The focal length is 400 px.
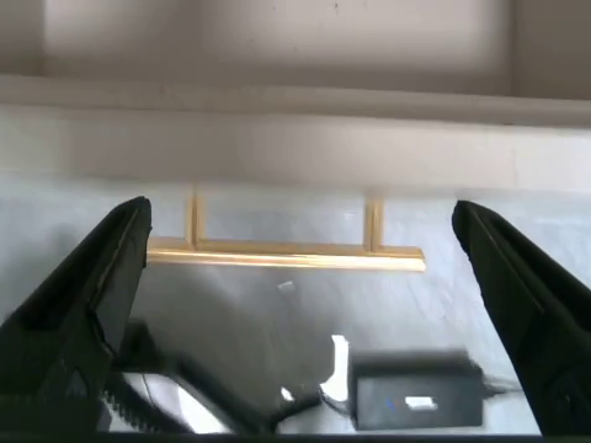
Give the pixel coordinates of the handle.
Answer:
(291, 256)

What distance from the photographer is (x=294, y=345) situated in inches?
28.35

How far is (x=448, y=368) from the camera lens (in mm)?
666

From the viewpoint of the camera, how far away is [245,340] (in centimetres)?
71.0

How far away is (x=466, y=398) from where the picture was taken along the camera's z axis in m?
0.653

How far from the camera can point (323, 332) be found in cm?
72.0

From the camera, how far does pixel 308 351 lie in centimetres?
72.1

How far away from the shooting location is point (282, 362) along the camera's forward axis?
2.361 feet
